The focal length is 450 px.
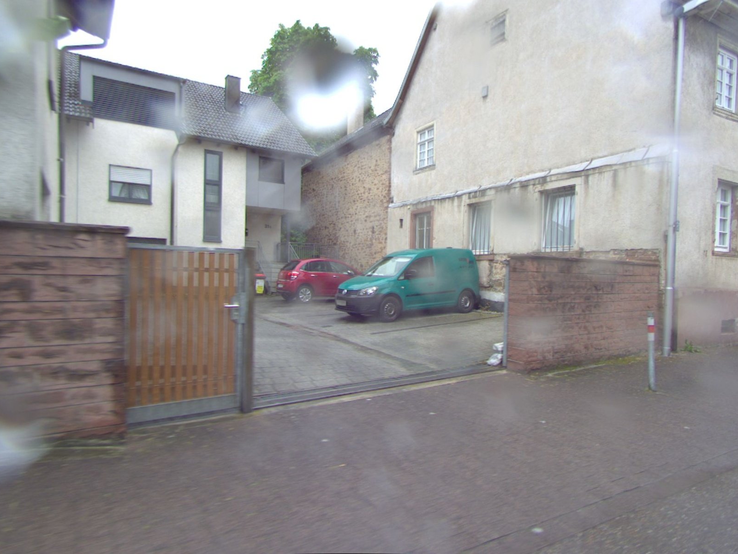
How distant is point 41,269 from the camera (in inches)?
128

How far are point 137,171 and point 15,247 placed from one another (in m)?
15.6

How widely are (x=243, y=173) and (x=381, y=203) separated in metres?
5.76

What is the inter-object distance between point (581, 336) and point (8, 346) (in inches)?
300

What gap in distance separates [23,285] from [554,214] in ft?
36.5

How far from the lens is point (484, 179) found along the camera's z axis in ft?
44.5

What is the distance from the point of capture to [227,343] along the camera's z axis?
176 inches

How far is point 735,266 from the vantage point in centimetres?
1065

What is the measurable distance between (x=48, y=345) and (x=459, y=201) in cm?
1238

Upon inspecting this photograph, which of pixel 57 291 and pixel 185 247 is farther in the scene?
pixel 185 247

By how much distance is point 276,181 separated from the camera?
757 inches

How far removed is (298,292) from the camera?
1551 cm

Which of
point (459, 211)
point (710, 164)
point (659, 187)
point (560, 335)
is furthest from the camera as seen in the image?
point (459, 211)

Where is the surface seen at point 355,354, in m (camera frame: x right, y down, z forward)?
(-0.22, 1.20, 7.25)

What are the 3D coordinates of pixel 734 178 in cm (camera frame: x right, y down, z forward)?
(826, -214, 1062)

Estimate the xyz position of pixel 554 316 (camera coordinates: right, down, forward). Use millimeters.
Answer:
(2877, 599, 7164)

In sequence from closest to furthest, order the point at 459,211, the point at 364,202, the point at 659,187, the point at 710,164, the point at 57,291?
the point at 57,291 < the point at 659,187 < the point at 710,164 < the point at 459,211 < the point at 364,202

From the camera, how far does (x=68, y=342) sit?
3.35m

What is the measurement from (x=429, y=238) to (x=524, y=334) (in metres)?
9.00

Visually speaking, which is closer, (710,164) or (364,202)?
(710,164)

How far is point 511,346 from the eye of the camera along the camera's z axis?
22.6 feet

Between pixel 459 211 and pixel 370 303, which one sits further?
pixel 459 211

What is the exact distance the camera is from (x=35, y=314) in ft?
10.6
